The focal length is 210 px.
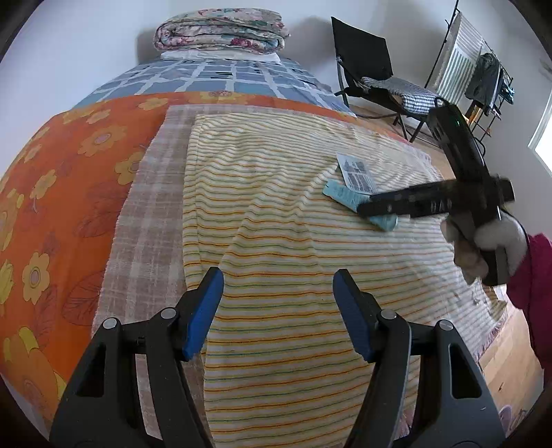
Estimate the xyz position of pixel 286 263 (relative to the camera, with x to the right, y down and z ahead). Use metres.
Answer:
(0.009, 0.041, 0.185)

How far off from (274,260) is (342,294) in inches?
3.87

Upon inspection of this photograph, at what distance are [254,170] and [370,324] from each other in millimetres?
220

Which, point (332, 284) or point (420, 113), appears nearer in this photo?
point (332, 284)

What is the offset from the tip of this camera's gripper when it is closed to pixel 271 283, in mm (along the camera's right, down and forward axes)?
(-4, 20, 40)

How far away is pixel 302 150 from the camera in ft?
1.006

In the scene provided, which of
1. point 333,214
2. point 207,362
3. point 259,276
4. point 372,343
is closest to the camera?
point 372,343

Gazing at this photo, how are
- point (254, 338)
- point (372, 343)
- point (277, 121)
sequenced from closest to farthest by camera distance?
point (372, 343) → point (254, 338) → point (277, 121)

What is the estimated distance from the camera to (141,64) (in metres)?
0.788

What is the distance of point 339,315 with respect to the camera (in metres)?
0.163

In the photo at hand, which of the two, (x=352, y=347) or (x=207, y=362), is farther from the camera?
(x=352, y=347)

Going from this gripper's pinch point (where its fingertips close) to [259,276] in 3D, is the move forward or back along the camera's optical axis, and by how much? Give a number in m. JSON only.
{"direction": "forward", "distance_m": 0.041}

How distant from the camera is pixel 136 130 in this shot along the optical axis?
0.292 m

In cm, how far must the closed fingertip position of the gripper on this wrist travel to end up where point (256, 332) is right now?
5.4

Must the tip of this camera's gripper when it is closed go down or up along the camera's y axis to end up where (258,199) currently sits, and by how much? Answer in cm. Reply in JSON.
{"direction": "up", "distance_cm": 5.4}

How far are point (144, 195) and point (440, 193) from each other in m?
0.289

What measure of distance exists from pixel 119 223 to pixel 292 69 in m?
1.194

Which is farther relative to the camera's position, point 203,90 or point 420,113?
point 420,113

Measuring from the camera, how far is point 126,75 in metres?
0.617

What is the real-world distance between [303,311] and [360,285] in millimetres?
66

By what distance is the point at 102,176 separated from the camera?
0.706 feet

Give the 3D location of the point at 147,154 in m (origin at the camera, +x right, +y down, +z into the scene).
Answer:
(-0.173, -0.085, 0.240)

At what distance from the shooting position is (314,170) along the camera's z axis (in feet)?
0.927

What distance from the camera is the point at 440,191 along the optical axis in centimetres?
14.0

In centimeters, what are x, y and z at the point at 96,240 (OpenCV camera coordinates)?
(-18.9, 2.5, 16.2)

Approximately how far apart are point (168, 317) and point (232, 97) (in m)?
0.498

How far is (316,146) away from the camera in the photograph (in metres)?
0.329
